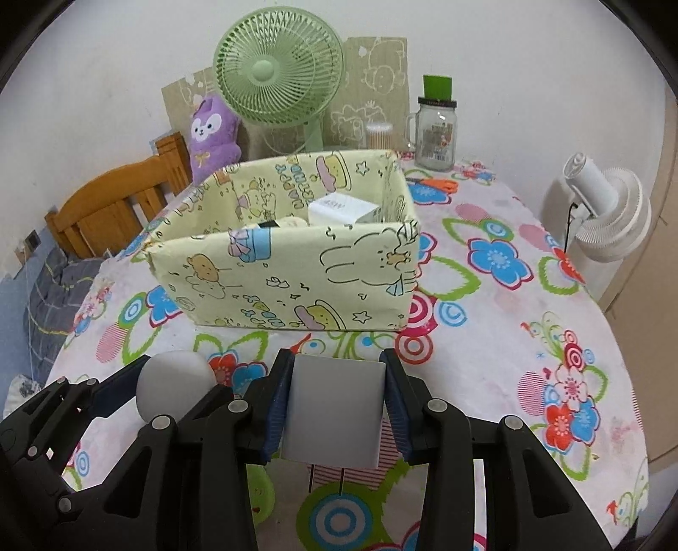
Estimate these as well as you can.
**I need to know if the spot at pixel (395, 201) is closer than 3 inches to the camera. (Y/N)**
N.

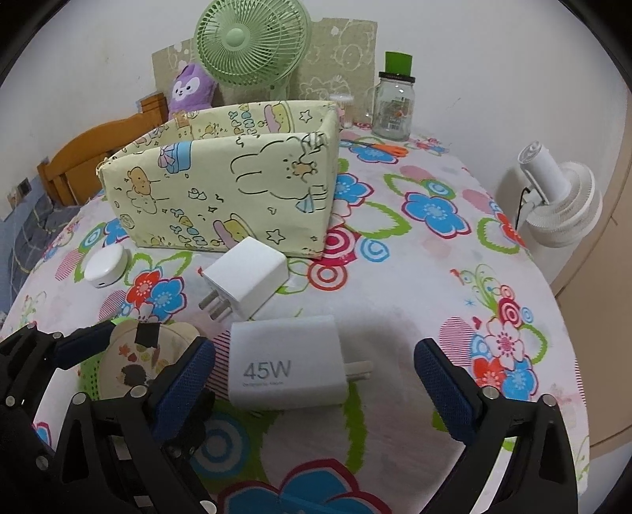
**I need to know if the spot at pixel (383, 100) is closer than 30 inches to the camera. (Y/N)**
Y.

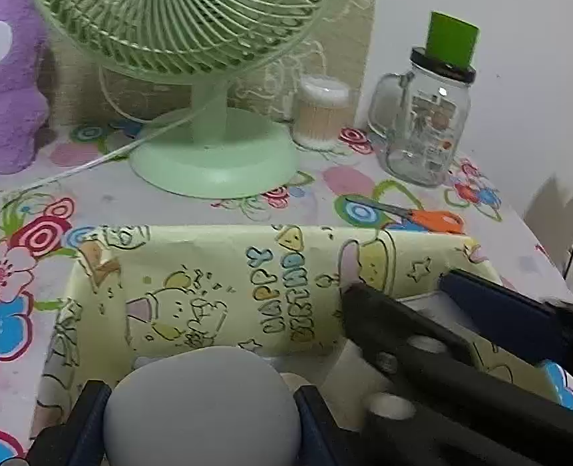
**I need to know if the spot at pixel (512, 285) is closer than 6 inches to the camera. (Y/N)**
N.

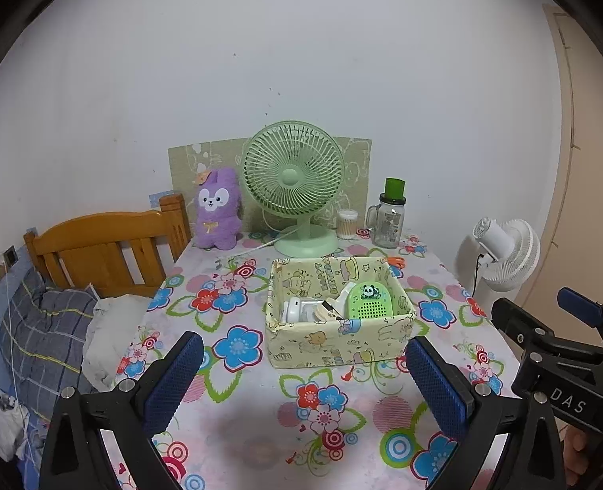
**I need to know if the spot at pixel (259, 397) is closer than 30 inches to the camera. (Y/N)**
Y.

